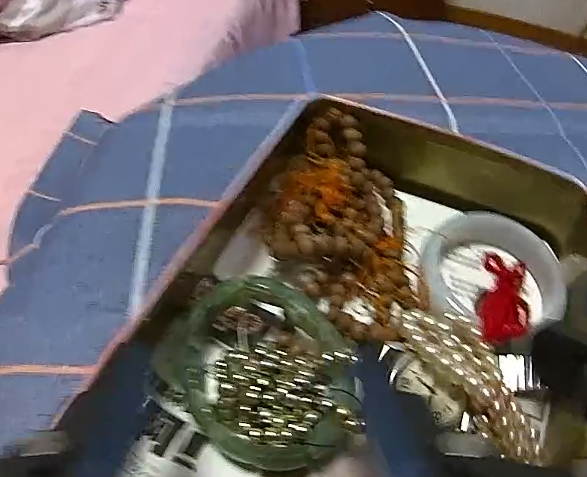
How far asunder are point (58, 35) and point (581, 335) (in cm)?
87.9

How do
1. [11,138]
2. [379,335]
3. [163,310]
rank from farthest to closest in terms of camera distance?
[11,138] → [379,335] → [163,310]

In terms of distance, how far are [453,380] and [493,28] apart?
2193mm

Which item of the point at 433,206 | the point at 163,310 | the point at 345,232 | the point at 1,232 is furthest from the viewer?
the point at 1,232

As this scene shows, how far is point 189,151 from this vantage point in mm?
247

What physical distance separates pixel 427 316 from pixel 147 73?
0.574m

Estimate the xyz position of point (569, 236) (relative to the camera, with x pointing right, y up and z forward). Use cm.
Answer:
(13.6, 0.1, 20.0)

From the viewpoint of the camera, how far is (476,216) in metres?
0.215

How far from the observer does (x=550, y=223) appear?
0.212 meters

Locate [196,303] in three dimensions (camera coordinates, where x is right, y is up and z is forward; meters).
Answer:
(-0.034, -0.023, 0.163)

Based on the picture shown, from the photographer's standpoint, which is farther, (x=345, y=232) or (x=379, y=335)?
(x=345, y=232)

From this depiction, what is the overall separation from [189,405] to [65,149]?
15.63 inches

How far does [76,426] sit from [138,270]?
4.53 inches

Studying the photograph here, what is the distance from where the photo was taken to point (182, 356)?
15.2 cm

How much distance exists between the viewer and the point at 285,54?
324 mm

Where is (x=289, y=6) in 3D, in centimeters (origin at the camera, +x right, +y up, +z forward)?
(-0.1, 66.7, 122.8)

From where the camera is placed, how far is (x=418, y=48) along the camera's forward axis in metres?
0.343

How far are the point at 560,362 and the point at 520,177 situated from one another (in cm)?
12.6

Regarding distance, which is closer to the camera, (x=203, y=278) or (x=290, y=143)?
(x=203, y=278)

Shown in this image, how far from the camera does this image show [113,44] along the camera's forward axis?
680 mm

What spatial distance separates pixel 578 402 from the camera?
90mm

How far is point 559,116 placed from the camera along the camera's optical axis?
0.303 meters

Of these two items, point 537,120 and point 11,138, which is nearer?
point 537,120
